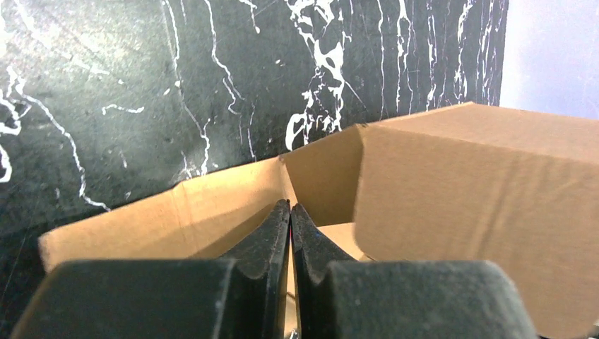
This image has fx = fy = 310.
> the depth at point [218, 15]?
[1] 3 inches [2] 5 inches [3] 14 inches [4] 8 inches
[2] 5 inches
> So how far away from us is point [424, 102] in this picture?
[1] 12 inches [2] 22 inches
[1] 12 inches
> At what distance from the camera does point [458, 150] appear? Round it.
4 inches
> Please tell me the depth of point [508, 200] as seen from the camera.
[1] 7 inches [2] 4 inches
[2] 4 inches
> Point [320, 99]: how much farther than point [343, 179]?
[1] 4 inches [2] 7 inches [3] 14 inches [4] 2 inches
[4] 2 inches
